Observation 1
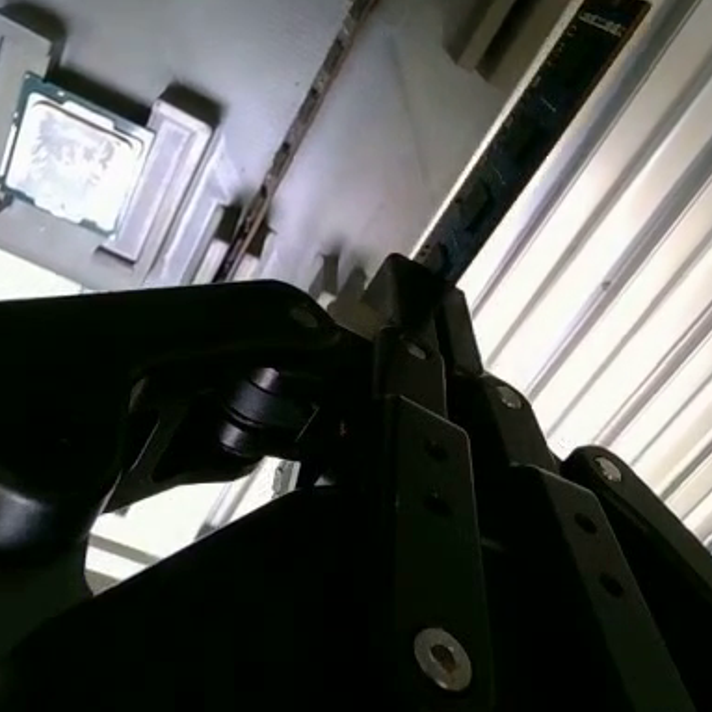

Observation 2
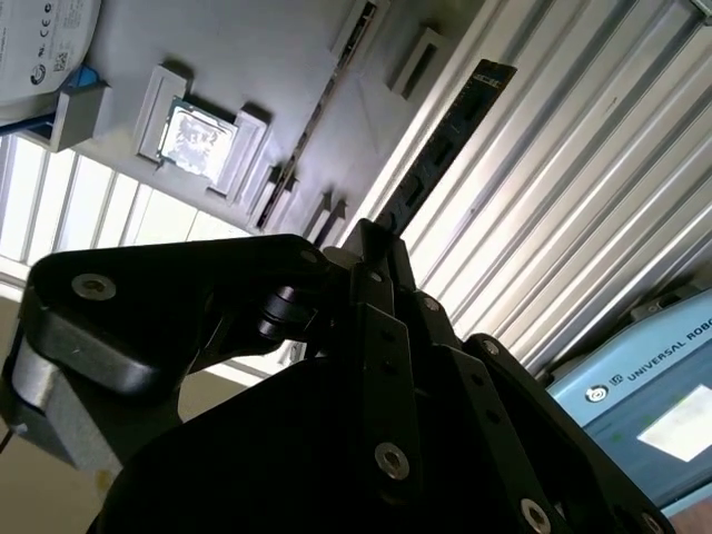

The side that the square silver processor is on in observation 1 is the left.
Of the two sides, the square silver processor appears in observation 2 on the left.
